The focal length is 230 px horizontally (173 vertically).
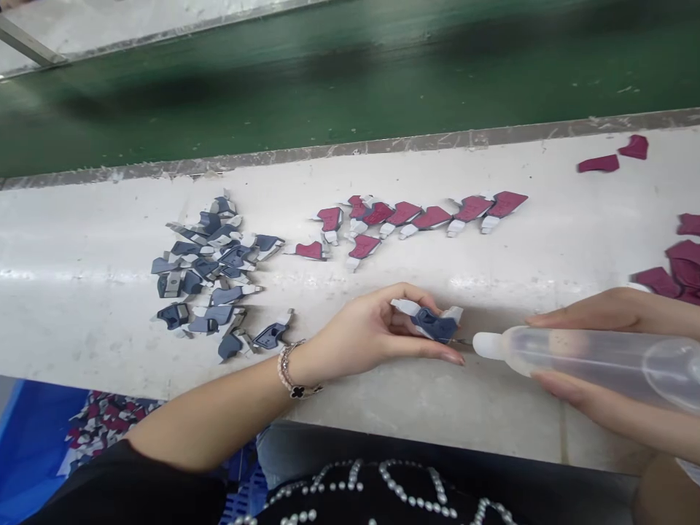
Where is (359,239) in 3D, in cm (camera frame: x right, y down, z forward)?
(1.1, -3.4, 25.0)

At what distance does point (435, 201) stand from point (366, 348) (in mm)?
214

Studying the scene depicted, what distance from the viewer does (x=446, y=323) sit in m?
0.192

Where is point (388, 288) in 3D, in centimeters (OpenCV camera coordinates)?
(3.3, 2.9, 20.1)

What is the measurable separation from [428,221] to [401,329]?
147 millimetres

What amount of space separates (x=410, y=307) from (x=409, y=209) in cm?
13.8

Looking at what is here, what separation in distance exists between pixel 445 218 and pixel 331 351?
0.201 metres

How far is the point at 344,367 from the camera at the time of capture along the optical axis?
185mm

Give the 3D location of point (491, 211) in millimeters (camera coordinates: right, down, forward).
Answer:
(146, -70, 236)

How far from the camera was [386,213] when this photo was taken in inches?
9.80

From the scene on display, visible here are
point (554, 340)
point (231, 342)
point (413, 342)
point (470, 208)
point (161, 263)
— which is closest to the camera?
point (554, 340)

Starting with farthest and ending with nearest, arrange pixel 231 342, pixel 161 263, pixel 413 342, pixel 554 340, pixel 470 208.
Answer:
pixel 161 263, pixel 231 342, pixel 470 208, pixel 413 342, pixel 554 340

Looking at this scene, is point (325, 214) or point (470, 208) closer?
point (470, 208)

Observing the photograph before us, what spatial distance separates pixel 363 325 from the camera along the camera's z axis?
7.44 inches

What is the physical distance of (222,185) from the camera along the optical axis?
0.323 metres

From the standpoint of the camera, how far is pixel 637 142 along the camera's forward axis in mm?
229

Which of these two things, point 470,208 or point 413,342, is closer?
point 413,342

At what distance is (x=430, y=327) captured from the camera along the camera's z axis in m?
0.193

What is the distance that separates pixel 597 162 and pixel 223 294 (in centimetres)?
44.7

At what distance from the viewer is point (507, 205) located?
231 mm

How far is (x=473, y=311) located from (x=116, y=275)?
486 millimetres

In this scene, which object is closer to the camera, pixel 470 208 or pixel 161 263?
pixel 470 208

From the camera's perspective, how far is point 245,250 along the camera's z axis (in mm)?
265
